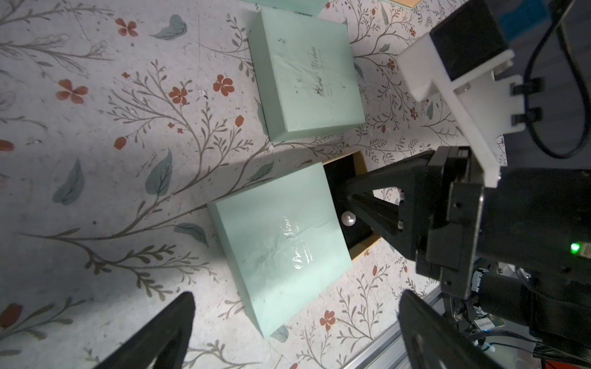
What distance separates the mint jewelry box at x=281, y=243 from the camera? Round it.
Approx. 0.15 meters.
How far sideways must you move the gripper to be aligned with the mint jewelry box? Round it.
Left: 0.01 meters.
